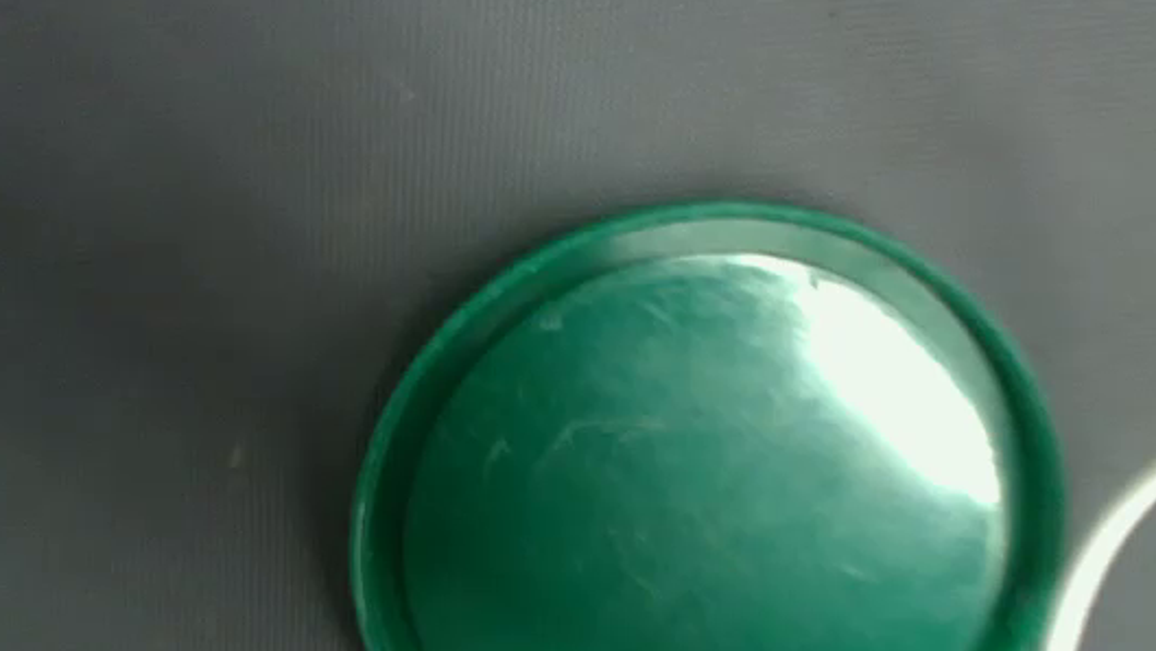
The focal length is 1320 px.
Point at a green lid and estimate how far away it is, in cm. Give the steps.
Pixel: (709, 492)
Opposite edges: (363, 460), (1063, 534)
Apparent size = sqrt((1063 - 363)^2 + (534 - 460)^2) = 704 px
Real size: about 8.8 cm
Distance from the camera = focal length * real size / apparent size = 1320 * 8.8 / 704 = 16.5 cm
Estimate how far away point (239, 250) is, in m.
0.157
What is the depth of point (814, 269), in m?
0.156
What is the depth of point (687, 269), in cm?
15.6
